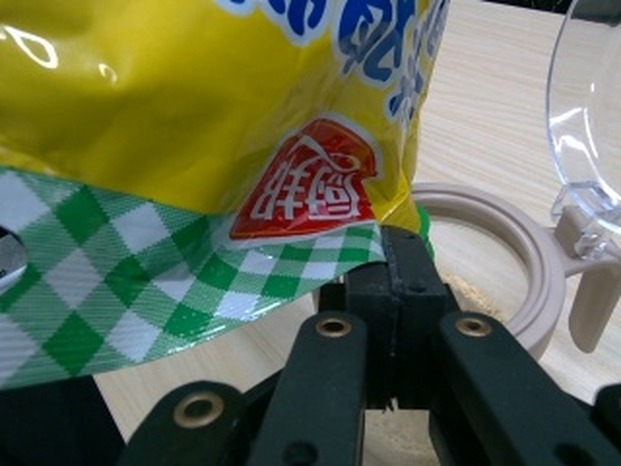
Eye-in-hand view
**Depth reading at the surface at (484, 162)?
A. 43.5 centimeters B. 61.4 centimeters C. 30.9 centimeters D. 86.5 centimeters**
C

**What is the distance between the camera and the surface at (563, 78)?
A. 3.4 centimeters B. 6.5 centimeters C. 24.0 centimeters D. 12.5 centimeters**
D

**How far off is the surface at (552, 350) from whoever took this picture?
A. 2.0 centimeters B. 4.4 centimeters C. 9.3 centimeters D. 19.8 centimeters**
D

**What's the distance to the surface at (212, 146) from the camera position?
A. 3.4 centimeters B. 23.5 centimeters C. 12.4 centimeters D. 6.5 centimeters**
D

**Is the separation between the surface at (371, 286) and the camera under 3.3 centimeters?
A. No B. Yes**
A

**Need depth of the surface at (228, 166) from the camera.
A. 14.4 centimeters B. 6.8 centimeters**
B

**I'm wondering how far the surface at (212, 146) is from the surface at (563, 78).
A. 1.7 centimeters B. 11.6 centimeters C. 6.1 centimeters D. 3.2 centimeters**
B

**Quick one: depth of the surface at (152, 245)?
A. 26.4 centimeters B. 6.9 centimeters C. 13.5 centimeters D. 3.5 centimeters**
B

